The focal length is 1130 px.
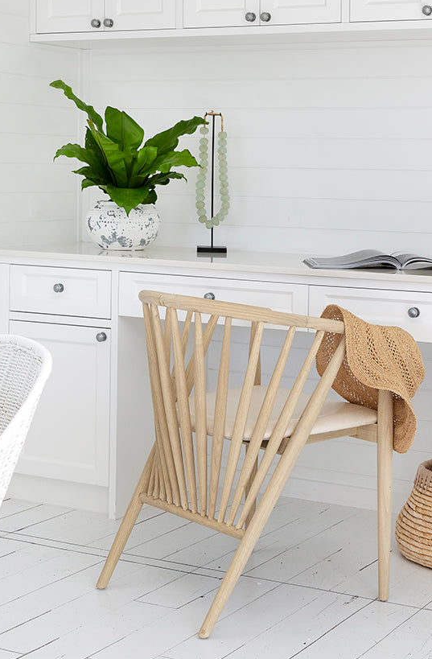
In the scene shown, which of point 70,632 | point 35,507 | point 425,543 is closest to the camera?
point 70,632

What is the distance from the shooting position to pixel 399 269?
3.20m

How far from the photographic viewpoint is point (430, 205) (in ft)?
12.1

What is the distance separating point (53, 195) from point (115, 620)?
190cm

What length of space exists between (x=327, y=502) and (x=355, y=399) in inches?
34.4

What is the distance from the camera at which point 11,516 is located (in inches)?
145

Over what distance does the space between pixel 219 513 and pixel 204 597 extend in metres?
0.31

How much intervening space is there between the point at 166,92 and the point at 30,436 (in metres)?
1.34

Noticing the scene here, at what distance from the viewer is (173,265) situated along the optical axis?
345 cm

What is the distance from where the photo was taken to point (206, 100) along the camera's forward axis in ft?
13.2

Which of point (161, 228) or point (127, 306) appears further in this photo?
point (161, 228)

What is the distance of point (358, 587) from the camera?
3051 millimetres

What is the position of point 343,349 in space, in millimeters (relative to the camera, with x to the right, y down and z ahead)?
(295, 46, 2616)

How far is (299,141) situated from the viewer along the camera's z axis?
3.87 meters

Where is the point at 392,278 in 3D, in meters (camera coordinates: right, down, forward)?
(0.50, -0.14, 3.14)

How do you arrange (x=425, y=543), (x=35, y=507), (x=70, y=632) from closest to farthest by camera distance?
(x=70, y=632) → (x=425, y=543) → (x=35, y=507)

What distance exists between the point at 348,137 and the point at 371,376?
1269mm

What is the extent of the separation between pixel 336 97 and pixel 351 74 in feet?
0.31

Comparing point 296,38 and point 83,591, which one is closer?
point 83,591

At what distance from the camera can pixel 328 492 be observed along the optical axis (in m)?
3.89

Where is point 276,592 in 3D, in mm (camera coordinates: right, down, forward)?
(158, 685, 3003)

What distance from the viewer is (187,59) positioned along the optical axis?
4037 millimetres
